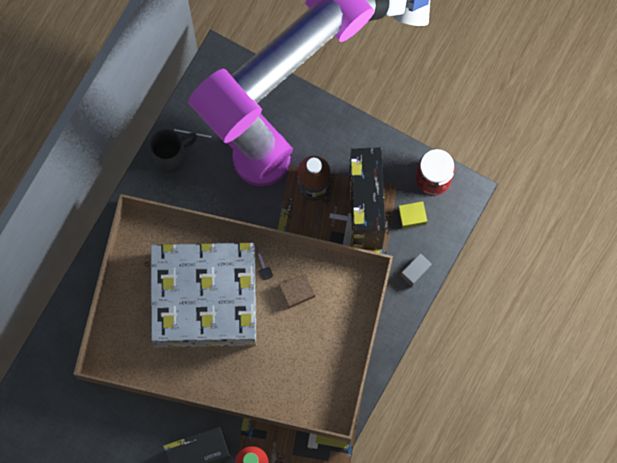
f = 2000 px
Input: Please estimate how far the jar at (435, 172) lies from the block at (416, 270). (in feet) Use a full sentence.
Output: The block at (416, 270) lies at a distance from the jar at (435, 172) of about 0.7 ft.
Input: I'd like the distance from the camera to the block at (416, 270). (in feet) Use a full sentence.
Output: Judging by eye, the block at (416, 270) is 14.1 ft from the camera.
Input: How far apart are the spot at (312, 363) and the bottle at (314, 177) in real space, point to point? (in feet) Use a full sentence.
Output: From the spot at (312, 363) to the bottle at (314, 177) it is 1.3 ft.
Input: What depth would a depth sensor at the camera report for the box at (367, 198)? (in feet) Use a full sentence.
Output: The photo places the box at (367, 198) at a depth of 13.7 ft.
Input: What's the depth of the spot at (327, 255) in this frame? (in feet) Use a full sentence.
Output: The distance from the camera to the spot at (327, 255) is 14.3 ft.
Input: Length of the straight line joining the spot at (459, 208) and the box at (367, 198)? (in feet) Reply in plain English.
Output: Straight-line distance, the spot at (459, 208) to the box at (367, 198): 1.0 ft.
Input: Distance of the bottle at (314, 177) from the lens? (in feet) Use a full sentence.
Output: Looking through the camera, the bottle at (314, 177) is about 13.9 ft away.
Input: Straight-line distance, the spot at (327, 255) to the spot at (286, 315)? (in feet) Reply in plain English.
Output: Straight-line distance, the spot at (327, 255) to the spot at (286, 315): 0.5 ft.
